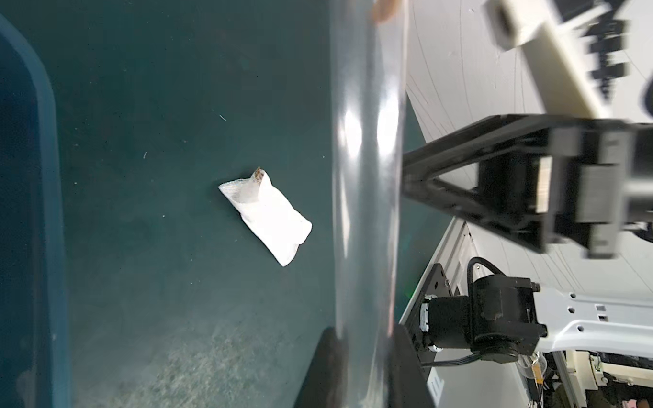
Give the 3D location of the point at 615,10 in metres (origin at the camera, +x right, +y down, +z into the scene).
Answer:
(0.140, -0.088, 0.134)

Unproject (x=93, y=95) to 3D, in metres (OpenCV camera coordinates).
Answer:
(-0.148, -0.066, 0.217)

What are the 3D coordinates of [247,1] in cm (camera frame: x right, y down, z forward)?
(-8.3, -20.3, 33.5)

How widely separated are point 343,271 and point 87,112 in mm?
215

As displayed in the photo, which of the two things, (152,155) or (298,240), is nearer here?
(152,155)

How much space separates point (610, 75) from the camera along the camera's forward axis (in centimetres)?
14.3

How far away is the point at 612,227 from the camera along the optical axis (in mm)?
142

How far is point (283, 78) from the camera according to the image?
13.82 inches

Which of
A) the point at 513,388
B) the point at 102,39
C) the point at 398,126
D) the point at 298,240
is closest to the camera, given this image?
the point at 398,126

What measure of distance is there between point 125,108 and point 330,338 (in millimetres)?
217

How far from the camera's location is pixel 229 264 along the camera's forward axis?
0.872ft

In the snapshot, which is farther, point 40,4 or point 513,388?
point 513,388

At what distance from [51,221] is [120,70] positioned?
135mm

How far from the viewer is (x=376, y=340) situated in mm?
81

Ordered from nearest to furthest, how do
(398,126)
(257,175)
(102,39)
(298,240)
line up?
(398,126) < (102,39) < (257,175) < (298,240)

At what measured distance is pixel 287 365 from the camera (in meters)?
0.29

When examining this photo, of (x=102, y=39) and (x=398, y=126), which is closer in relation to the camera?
(x=398, y=126)

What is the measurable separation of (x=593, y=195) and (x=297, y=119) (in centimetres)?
28.0

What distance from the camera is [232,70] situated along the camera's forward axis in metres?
0.30

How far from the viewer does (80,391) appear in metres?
0.19

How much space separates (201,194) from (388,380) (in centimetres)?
21.5

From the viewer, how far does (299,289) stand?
31.2 centimetres

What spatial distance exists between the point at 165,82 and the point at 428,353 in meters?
0.42
